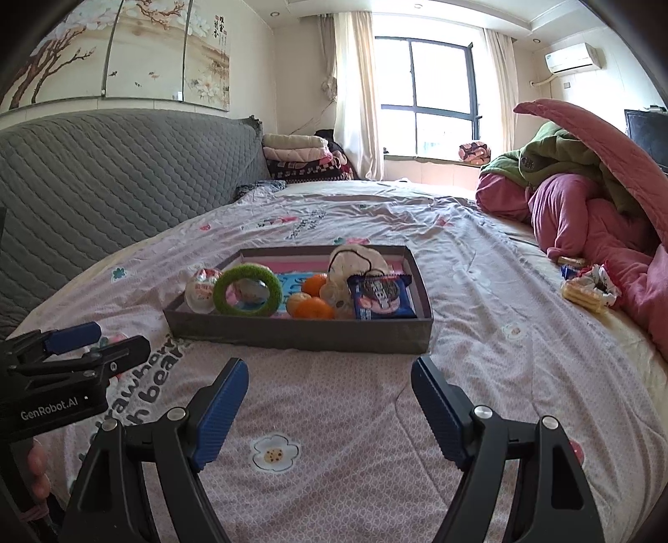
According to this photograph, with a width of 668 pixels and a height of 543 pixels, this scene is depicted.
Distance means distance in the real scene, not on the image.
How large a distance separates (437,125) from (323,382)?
374.7cm

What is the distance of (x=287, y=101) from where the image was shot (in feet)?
7.556

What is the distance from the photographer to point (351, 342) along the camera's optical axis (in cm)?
23.6

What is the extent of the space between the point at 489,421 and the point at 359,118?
2.889m

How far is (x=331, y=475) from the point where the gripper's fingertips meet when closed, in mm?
79

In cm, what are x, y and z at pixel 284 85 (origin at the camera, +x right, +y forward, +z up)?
(-53.9, 220.5, 239.1)

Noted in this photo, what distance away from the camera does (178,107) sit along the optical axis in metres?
1.020

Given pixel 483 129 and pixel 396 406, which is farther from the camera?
pixel 483 129

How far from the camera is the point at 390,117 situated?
9.213ft

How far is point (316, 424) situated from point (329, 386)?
3.7cm

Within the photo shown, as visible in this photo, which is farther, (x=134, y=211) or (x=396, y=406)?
(x=134, y=211)

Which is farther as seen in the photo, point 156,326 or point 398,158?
point 398,158

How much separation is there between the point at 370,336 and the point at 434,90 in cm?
385.4

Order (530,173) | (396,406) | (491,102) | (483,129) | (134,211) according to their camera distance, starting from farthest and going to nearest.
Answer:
(483,129)
(491,102)
(134,211)
(530,173)
(396,406)

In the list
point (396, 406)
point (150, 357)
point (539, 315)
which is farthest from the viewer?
point (539, 315)

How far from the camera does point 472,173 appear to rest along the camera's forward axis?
8.030 feet

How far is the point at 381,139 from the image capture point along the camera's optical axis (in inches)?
92.77

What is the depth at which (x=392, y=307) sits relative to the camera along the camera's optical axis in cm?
23.1

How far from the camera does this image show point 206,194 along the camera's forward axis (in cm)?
109.9

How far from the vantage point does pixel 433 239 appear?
52.5 cm

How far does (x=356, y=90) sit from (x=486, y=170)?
6.857 ft

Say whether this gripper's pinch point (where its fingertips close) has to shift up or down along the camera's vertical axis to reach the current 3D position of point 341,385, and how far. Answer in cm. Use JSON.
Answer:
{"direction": "down", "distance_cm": 3.9}

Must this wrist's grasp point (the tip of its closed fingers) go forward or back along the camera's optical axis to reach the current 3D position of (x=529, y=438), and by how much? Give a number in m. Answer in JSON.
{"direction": "back", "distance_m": 0.075}

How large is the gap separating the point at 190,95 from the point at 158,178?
0.847 m

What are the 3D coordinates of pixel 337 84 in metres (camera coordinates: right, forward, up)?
(0.062, 2.072, 2.224)

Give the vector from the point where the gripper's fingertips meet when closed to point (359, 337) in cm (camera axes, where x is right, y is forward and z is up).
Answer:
(2.4, 10.3, -0.5)

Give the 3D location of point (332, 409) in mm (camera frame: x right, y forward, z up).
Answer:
(1, 179, -88)
